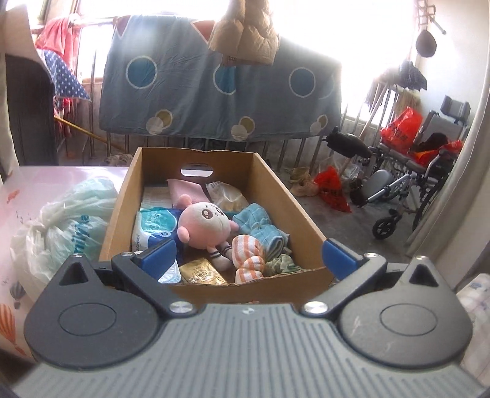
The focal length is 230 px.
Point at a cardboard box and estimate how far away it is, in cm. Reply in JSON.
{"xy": [244, 170], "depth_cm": 59.6}
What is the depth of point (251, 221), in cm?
45.3
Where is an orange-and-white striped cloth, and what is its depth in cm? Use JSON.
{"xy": [247, 252], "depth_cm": 35.0}
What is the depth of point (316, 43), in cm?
141.7
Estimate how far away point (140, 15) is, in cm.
101.6
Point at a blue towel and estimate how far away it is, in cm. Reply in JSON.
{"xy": [254, 223], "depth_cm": 44.7}
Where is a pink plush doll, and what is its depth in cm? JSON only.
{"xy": [205, 227], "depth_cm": 36.6}
